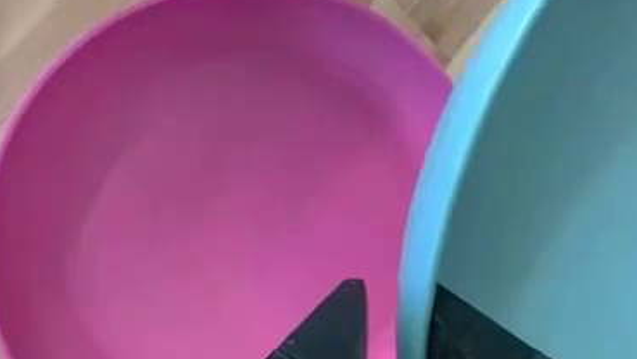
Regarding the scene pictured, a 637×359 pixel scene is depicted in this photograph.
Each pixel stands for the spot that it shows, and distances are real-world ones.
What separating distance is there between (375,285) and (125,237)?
0.351 feet

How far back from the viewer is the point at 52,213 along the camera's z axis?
0.677 feet

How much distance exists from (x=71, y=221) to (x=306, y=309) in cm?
10.0

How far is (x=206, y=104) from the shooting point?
0.742 feet

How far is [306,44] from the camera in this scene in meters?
0.229

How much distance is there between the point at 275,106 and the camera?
0.234 metres

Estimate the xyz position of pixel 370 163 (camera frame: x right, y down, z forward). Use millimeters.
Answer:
(23, -7, 246)

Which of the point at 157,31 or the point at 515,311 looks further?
the point at 157,31

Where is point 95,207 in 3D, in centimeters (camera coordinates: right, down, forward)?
(-8.4, 1.1, 21.5)

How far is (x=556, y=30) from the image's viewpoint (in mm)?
107

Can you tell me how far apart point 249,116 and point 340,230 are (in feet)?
0.204

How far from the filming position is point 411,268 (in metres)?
0.090

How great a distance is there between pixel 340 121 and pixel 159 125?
74 mm

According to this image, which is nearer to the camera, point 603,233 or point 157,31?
point 603,233

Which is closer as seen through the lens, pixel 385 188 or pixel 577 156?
pixel 577 156

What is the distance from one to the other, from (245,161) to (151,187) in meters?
0.039

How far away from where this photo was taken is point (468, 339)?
77mm

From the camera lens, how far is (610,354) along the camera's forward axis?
0.437 ft

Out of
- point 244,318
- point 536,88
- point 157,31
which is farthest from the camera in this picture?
point 244,318

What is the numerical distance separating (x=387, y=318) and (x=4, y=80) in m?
0.180

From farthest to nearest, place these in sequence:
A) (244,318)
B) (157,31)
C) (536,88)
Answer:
(244,318)
(157,31)
(536,88)

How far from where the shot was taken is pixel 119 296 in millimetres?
219

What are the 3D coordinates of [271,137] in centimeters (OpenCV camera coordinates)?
(-1.9, -1.7, 23.4)
